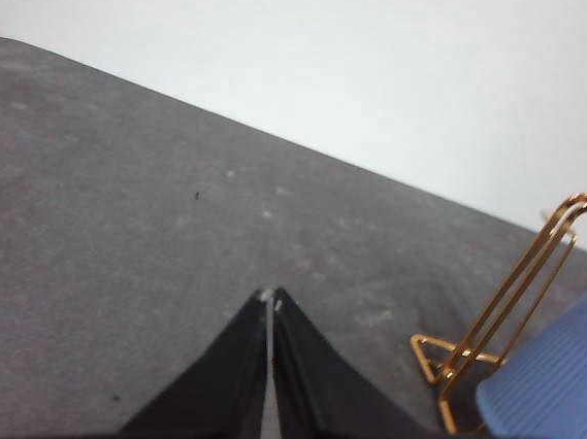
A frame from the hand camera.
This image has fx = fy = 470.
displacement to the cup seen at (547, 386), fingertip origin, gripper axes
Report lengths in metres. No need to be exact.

right: 0.15 m, down: 0.12 m, forward: 0.10 m

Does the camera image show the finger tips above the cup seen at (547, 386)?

yes

